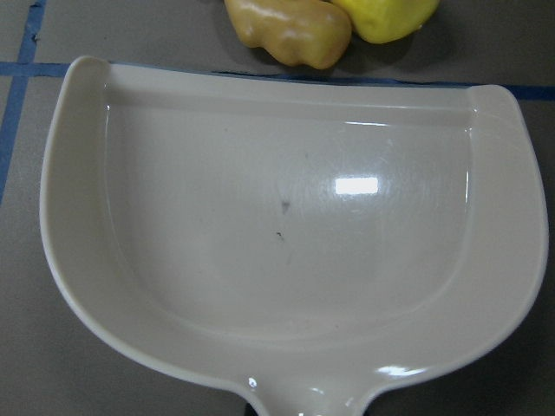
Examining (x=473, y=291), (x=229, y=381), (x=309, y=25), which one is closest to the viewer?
(x=229, y=381)

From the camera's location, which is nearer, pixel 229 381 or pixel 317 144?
pixel 229 381

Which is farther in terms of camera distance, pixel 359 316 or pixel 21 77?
pixel 21 77

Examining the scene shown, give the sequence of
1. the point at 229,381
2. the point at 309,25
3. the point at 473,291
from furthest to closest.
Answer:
the point at 309,25 → the point at 473,291 → the point at 229,381

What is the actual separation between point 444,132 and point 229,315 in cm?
16.1

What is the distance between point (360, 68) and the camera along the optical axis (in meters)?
0.250

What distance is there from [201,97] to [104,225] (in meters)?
0.092

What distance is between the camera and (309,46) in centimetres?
22.9

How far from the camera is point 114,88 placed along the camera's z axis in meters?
0.238

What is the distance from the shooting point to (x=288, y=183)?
22.7 centimetres

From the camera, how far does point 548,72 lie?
251 mm

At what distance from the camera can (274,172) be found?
22.8 centimetres

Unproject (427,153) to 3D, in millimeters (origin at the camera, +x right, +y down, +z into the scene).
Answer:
(86, -33, 233)

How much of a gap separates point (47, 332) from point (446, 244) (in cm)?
21.4

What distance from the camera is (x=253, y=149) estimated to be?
9.14 inches

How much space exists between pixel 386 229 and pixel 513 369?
0.095 meters

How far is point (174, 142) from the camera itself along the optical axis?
232mm

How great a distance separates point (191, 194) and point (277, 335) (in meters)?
0.089

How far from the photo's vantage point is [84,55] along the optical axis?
24.9 centimetres

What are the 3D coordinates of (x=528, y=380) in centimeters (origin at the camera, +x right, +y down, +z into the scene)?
(12.7, 8.7, 20.4)

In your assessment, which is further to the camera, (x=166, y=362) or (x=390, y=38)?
(x=390, y=38)

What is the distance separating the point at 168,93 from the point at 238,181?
0.068 m

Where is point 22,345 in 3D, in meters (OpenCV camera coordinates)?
(-0.130, 0.069, 0.204)
